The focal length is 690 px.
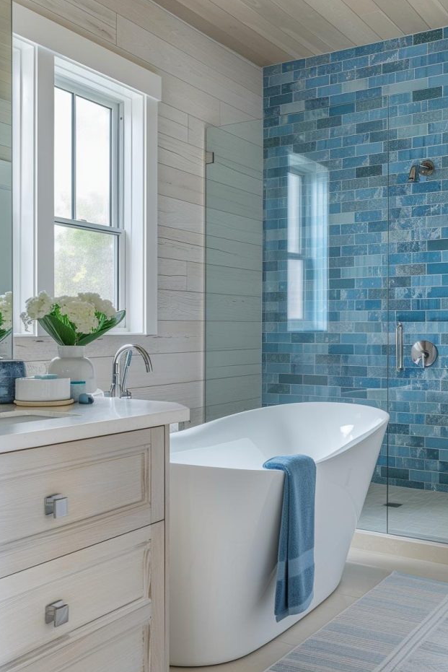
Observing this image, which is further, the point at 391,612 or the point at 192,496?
the point at 391,612

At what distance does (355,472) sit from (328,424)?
0.70 m

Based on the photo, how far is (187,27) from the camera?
375cm

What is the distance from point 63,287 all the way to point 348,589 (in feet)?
5.91

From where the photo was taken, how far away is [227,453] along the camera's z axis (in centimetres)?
320

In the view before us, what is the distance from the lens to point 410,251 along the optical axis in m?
3.42

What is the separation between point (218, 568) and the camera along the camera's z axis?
2.24 m

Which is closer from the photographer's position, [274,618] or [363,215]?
[274,618]

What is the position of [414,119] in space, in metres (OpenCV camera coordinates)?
(0.94, -1.07, 3.40)

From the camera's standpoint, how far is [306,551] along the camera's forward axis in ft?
7.90

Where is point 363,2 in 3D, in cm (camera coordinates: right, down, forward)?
(71, -171, 352)

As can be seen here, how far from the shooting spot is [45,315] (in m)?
1.96

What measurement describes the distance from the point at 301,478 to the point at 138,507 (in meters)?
0.85

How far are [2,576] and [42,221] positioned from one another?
1.79 meters

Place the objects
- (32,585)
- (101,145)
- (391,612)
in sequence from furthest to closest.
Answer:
(101,145)
(391,612)
(32,585)

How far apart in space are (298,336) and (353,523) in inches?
42.5

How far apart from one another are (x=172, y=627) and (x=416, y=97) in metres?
2.66

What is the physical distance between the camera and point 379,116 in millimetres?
3466

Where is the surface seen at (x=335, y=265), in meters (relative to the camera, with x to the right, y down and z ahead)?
(0.58, -0.36, 3.55)

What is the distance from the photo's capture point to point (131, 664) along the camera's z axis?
1660 millimetres

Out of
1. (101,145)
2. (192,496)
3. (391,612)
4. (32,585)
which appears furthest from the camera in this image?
(101,145)

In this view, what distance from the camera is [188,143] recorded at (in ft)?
12.5

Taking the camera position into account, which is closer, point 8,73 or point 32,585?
point 32,585
